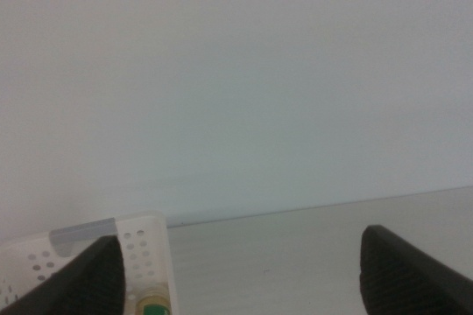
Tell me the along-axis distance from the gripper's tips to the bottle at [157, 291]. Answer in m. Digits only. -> 0.295
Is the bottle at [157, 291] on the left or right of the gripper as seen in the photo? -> left
